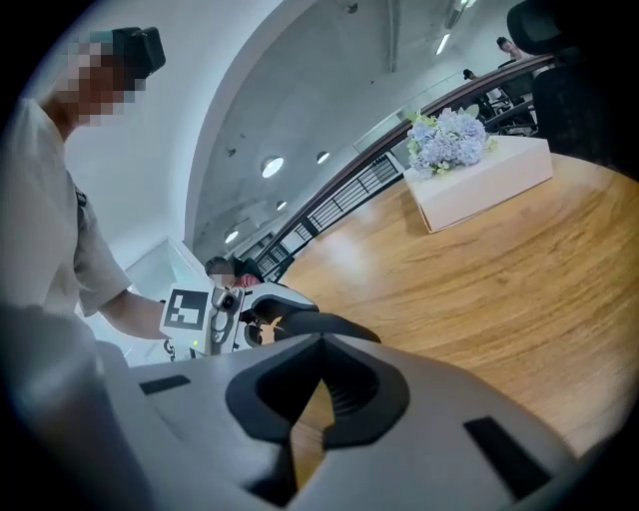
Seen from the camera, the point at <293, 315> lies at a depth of 187 mm.
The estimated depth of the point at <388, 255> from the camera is 262 mm.
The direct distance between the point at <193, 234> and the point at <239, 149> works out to 2022 mm.
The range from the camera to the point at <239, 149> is 2567 mm.
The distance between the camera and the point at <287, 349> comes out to 78 mm.
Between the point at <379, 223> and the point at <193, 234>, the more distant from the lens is the point at <193, 234>.
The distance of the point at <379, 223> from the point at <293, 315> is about 347 mm.
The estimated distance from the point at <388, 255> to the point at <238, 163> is 4018 mm.
